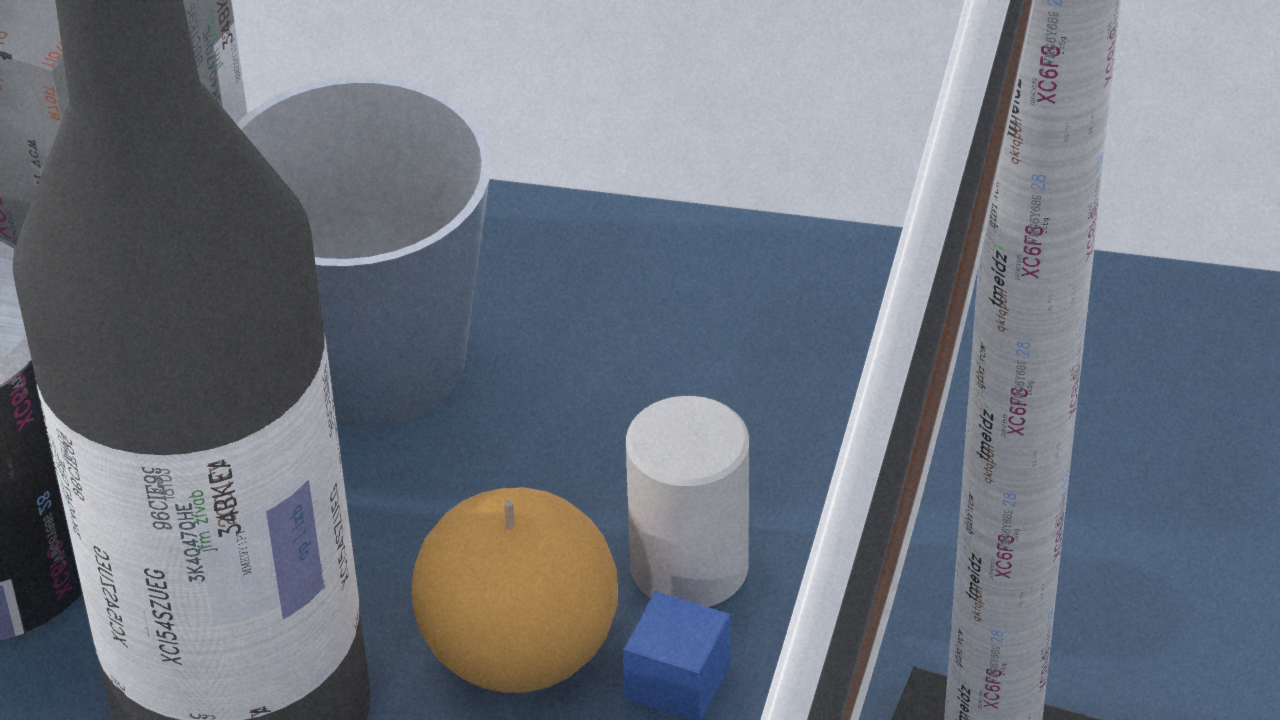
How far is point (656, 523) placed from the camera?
0.955 metres

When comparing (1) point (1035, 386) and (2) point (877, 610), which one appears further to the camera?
(1) point (1035, 386)

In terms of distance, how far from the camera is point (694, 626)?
945 millimetres

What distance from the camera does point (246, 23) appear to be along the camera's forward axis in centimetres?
254.9

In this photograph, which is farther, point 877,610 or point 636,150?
point 636,150

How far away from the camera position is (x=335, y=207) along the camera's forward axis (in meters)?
1.051

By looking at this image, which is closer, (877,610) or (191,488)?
(877,610)

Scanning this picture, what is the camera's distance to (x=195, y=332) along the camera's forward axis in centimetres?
79.9

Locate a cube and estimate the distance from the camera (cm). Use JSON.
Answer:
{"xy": [676, 656], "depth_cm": 93.7}

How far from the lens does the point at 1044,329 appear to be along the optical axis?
2.538 ft

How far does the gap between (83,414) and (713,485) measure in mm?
202

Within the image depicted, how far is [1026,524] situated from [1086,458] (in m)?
0.201

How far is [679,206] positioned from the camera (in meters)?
1.105

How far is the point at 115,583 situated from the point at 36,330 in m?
0.089

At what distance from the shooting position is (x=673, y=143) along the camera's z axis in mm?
2441

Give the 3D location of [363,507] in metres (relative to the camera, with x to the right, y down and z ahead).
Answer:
(-0.086, 0.046, 1.012)

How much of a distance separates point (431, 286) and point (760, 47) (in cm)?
155.0

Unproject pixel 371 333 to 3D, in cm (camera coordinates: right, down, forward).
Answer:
(-8.2, -0.8, 99.6)
